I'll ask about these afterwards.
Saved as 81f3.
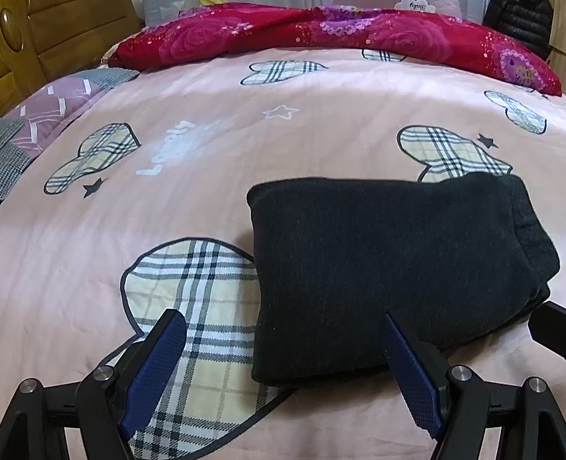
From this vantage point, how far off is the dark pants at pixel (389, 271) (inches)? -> 6.8
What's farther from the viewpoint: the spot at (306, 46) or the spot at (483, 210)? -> spot at (306, 46)
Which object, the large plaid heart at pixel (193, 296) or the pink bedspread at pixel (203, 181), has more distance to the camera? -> pink bedspread
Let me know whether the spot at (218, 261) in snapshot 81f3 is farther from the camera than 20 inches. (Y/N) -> N
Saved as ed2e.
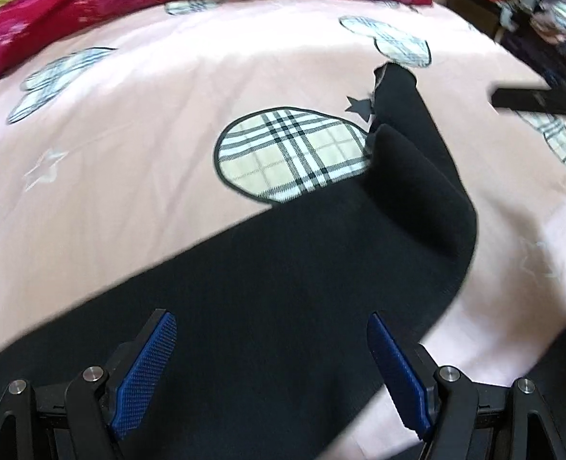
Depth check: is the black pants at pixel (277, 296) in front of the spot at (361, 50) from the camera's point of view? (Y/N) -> Y
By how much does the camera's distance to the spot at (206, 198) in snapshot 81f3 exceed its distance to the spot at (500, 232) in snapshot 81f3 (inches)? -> 5.6
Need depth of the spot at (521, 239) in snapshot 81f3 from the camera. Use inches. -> 7.0
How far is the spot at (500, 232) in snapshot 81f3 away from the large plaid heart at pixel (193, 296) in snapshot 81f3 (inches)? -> 9.8
